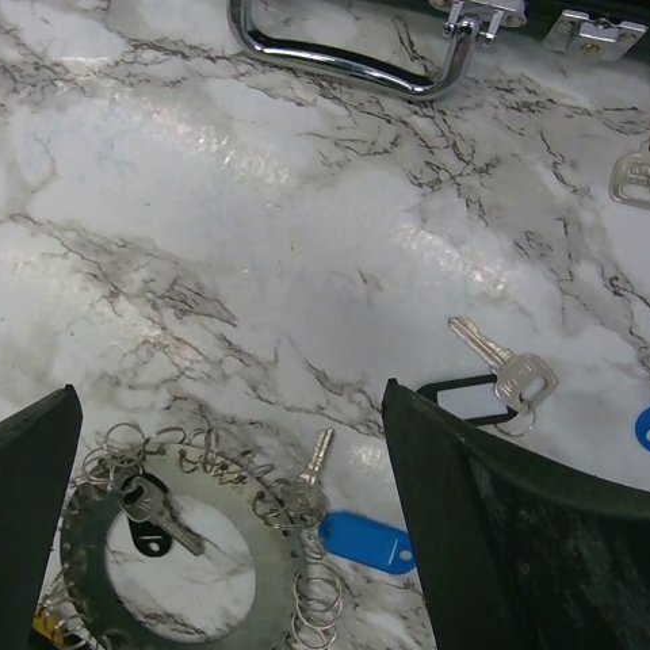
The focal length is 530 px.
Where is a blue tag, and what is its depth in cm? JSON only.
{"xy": [370, 542], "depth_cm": 25.5}
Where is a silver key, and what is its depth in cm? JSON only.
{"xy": [520, 371], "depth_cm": 23.5}
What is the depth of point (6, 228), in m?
0.29
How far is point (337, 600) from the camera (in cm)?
26.6
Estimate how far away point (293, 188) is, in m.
0.25
